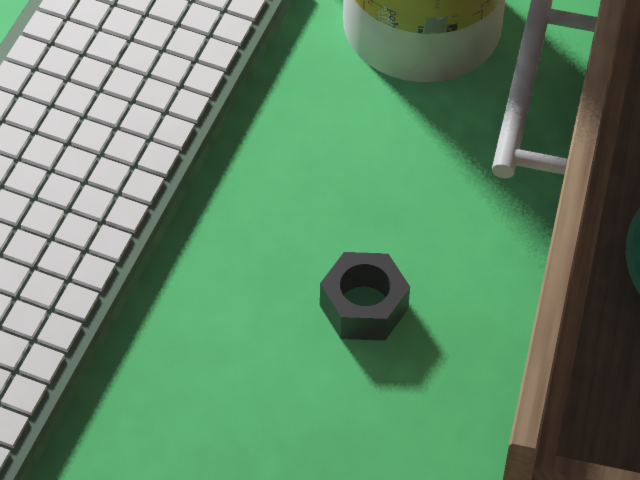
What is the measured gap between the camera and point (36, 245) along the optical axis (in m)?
1.02

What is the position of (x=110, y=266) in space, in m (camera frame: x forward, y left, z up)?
(1.013, 0.104, -0.013)

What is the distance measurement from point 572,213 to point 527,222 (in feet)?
0.45

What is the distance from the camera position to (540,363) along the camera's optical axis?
86.9 cm

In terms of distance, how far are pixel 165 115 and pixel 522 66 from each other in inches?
7.49

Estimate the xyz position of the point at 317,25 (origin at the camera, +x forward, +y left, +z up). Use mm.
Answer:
(1126, 1, 118)

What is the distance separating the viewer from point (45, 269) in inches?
39.85

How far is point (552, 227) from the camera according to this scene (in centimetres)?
105.0

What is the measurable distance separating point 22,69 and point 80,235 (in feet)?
0.37

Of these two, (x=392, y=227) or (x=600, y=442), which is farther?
(x=392, y=227)

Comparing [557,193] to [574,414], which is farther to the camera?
[557,193]

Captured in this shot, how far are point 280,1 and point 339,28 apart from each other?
0.04 meters

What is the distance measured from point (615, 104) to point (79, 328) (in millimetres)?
280

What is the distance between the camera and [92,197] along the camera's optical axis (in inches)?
40.81

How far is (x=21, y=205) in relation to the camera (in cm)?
103.3

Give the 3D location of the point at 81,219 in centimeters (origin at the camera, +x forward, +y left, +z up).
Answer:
(102.9, 12.0, 1.0)

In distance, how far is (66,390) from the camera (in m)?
0.98

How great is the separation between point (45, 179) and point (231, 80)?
11.5 cm

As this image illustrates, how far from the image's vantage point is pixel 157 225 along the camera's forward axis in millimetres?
1032

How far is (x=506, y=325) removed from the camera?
1.02 meters

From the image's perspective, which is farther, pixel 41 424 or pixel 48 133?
pixel 48 133
